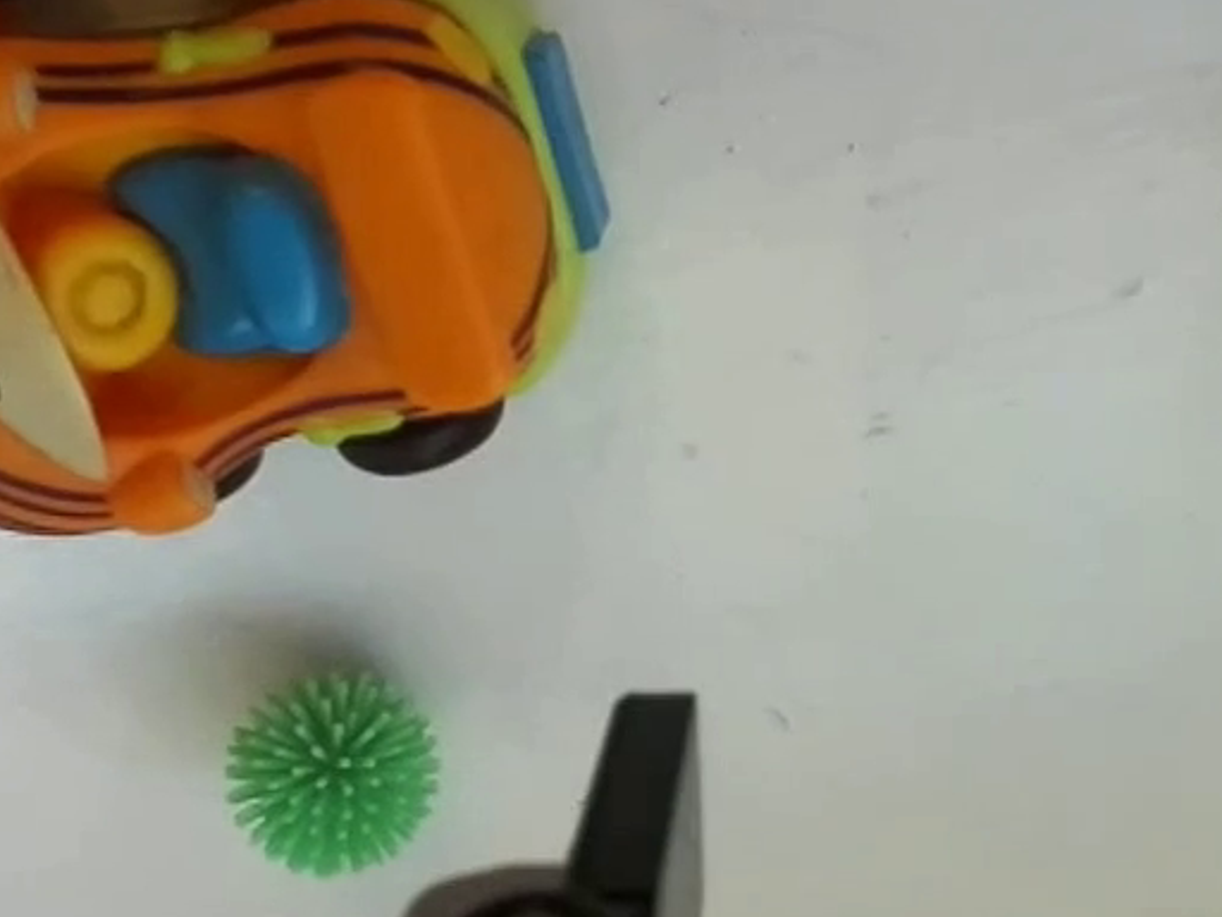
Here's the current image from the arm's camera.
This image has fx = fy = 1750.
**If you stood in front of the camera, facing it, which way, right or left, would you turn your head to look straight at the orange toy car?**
right

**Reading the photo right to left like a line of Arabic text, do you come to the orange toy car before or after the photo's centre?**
after

